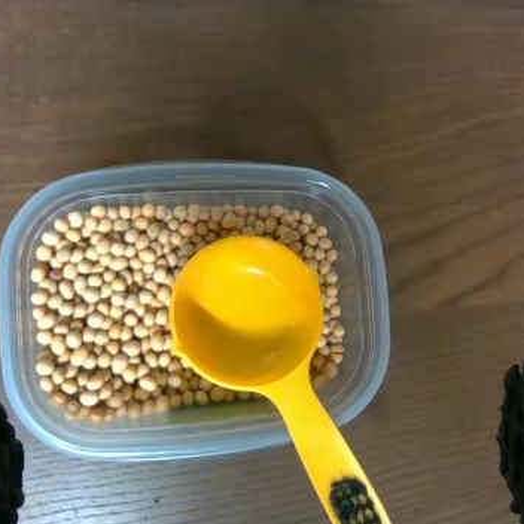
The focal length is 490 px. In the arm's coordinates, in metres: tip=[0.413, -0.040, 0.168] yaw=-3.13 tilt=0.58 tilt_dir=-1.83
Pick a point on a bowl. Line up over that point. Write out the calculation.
Bowl: at (198, 430)
Going straight down, the gripper lands at: (194, 377)
Gap right in the image ≈ 0.002 m
Gap up in the image ≈ -0.021 m
Image right, in the arm's axes = (cos(yaw), sin(yaw)) = (cos(-3.13), sin(-3.13)) = (-1.000, -0.012)
Image up, in the arm's axes = (-sin(yaw), cos(yaw)) = (0.012, -1.000)
Move = gap right · image right + gap up · image up = 0.002 · (-1.000, -0.012) + (-0.021) · (0.012, -1.000) = (-0.002, 0.021) m
New position = tip + move = (0.413, -0.040) + (-0.002, 0.021) = (0.411, -0.019) m
Distance to move = √((-0.002)² + 0.021²) = 0.021 m
Lined up already (within 0.02 m)? 0.021 ≥ 0.02, so no
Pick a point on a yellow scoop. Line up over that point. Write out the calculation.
Yellow scoop: at (244, 298)
Going straight down, the gripper lands at: (194, 377)
Gap right in the image ≈ 0.020 m
Gap up in the image ≈ 0.035 m
Image right, in the arm's axes = (cos(yaw), sin(yaw)) = (cos(-3.13), sin(-3.13)) = (-1.000, -0.012)
Image up, in the arm's axes = (-sin(yaw), cos(yaw)) = (0.012, -1.000)
Move = gap right · image right + gap up · image up = 0.020 · (-1.000, -0.012) + 0.035 · (0.012, -1.000) = (-0.020, -0.035) m
New position = tip + move = (0.413, -0.040) + (-0.020, -0.035) = (0.393, -0.075) m
Distance to move = √((-0.020)² + (-0.035)²) = 0.040 m
Lined up already (within 0.02 m)? 0.040 ≥ 0.02, so no
